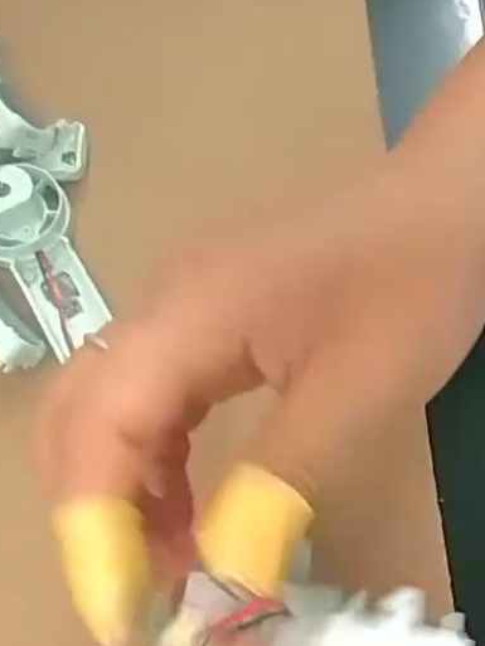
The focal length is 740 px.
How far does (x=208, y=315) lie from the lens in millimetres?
147

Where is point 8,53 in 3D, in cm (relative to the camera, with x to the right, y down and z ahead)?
(-11.4, -13.1, 36.0)

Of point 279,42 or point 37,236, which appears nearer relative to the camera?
point 37,236

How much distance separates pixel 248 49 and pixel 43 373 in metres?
0.187

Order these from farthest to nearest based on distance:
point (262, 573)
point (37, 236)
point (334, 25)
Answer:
1. point (334, 25)
2. point (37, 236)
3. point (262, 573)

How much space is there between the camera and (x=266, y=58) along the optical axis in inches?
13.97

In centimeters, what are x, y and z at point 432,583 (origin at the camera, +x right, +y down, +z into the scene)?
(5.9, 8.1, 23.2)

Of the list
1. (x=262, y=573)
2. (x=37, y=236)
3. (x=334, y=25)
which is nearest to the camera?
(x=262, y=573)

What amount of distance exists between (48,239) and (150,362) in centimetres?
15.5

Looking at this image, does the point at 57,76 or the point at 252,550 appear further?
the point at 57,76

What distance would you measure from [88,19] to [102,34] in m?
0.011

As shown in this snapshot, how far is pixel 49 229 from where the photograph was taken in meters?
0.283

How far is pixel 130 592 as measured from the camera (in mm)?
132

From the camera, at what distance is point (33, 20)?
36.2 centimetres

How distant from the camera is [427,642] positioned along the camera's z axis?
119 mm

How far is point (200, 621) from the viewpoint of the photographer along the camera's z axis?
12.7 cm

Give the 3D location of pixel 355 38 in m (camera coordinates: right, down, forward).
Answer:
(0.052, -0.131, 0.344)

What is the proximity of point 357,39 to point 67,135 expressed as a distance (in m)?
0.142

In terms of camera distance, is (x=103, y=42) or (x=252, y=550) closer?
(x=252, y=550)

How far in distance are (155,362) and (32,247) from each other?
155 mm

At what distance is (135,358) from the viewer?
0.142m

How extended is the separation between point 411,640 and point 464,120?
0.520 ft

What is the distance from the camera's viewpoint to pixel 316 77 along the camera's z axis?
35.2 centimetres
